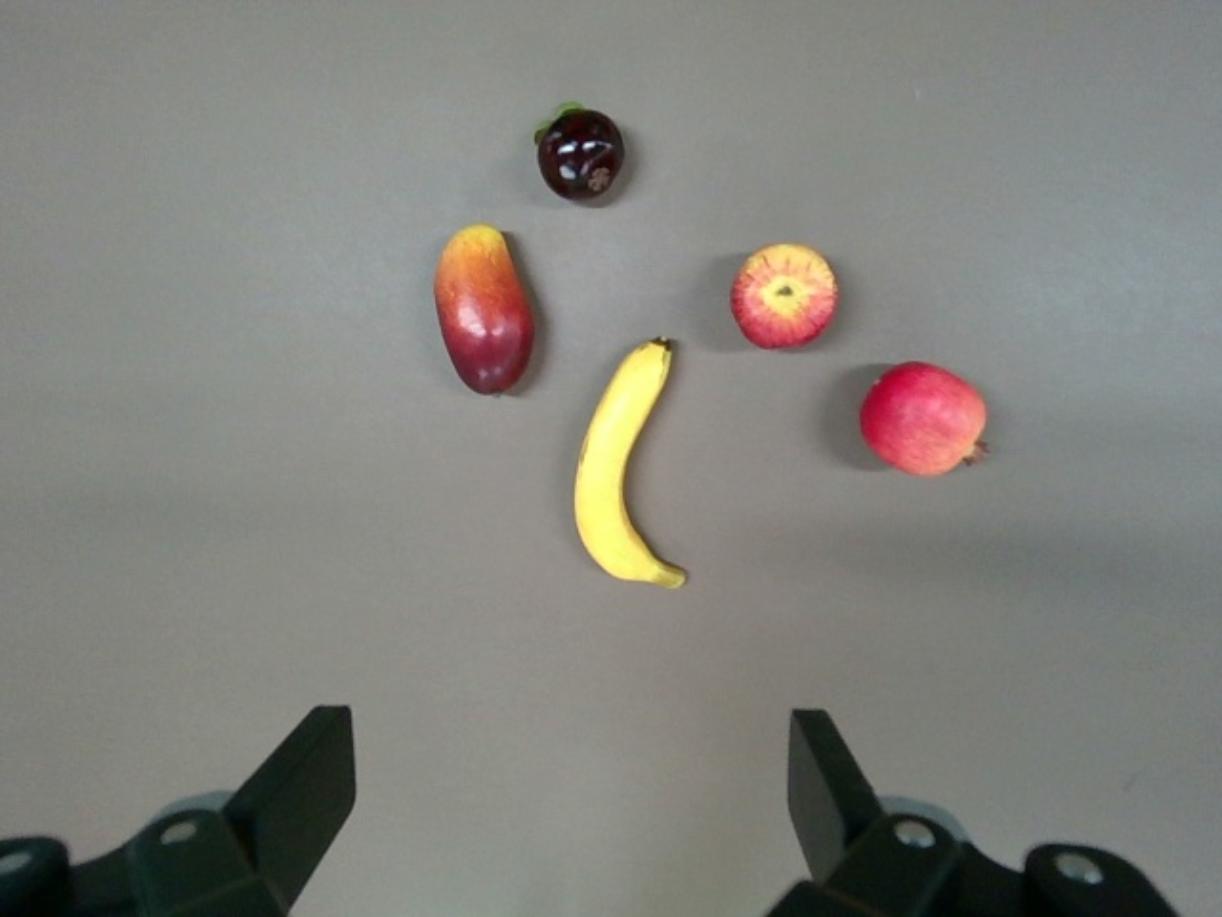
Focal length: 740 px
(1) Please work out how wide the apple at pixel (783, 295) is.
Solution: 0.068 metres wide.
